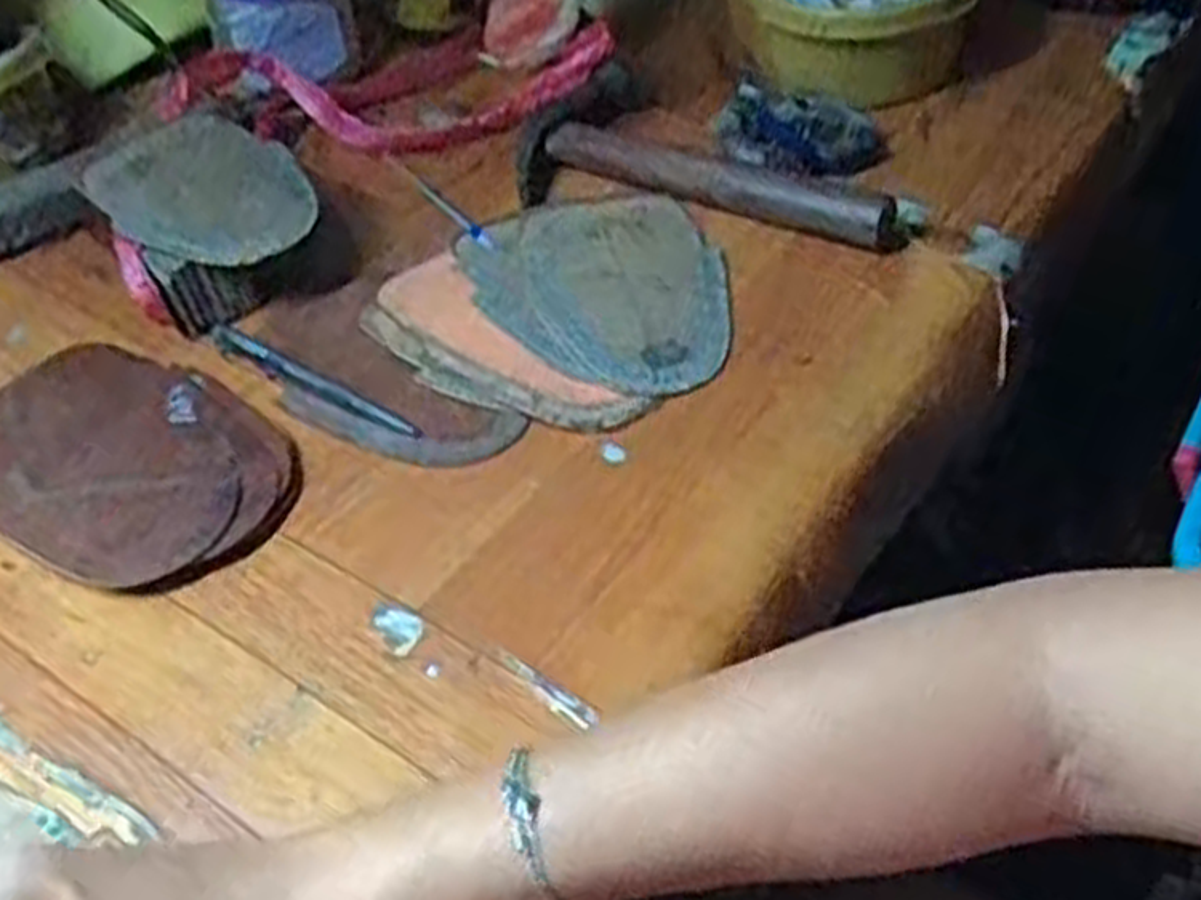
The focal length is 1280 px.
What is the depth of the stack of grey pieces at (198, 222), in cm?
64.3
